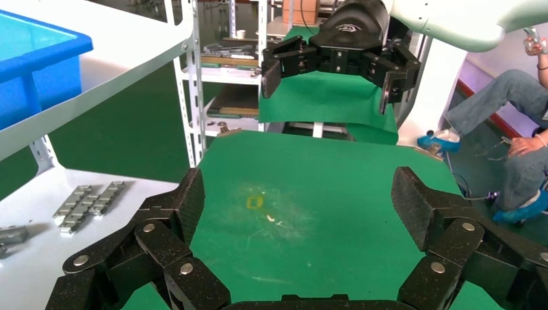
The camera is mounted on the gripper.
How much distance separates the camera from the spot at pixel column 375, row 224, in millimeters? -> 575
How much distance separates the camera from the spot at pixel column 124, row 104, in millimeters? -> 2946
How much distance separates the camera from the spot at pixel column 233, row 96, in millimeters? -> 2197
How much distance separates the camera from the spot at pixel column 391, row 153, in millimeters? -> 798
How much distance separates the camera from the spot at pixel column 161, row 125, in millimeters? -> 2640
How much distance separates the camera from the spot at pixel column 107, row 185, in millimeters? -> 813
